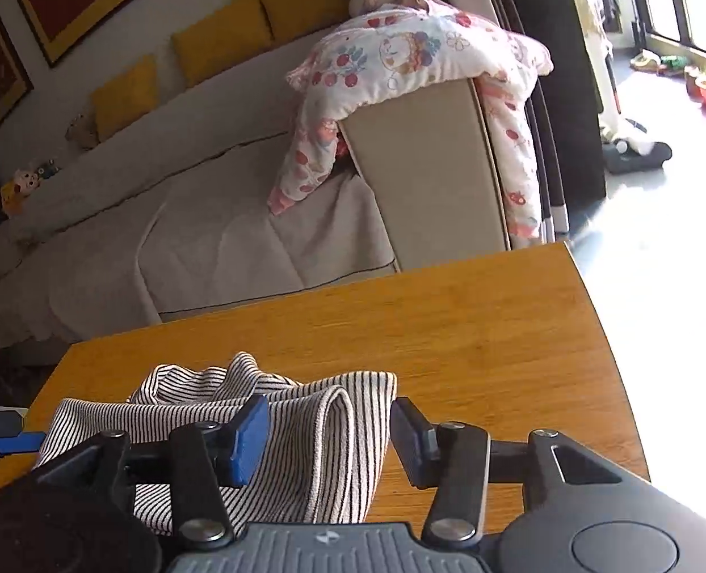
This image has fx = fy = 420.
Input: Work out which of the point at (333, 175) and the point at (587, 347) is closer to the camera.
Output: point at (587, 347)
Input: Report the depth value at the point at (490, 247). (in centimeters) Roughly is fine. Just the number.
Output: 78
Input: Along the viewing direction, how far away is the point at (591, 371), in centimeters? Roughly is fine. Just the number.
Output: 21
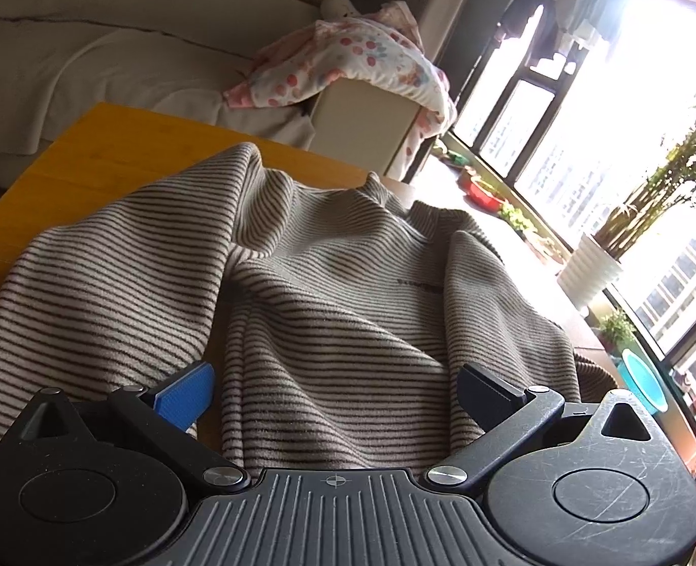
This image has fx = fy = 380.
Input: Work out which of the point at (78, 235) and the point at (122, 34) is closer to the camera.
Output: point at (78, 235)
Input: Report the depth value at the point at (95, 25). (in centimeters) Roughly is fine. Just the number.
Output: 82
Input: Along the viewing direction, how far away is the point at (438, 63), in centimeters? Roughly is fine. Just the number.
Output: 111
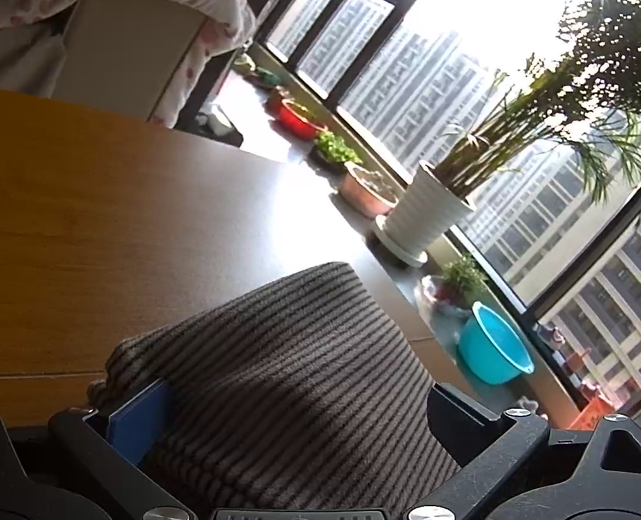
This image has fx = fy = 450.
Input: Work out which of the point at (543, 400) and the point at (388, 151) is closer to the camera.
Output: point at (543, 400)
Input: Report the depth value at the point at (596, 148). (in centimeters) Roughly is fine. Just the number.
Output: 171
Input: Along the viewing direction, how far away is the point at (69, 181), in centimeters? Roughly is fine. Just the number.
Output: 25
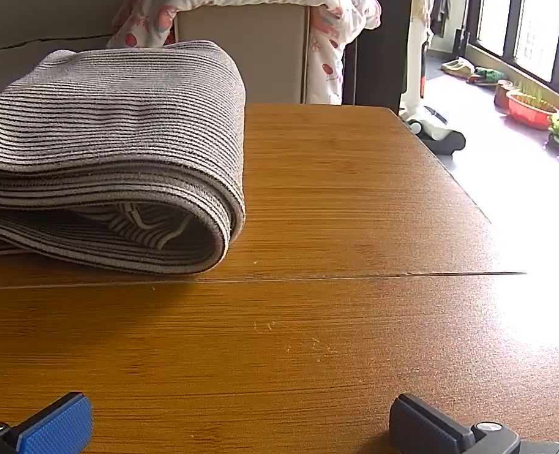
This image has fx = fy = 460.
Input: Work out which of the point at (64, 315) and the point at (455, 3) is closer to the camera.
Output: point at (64, 315)
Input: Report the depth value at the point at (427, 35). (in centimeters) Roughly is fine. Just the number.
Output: 161
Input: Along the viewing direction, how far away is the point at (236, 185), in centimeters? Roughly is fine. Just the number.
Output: 21
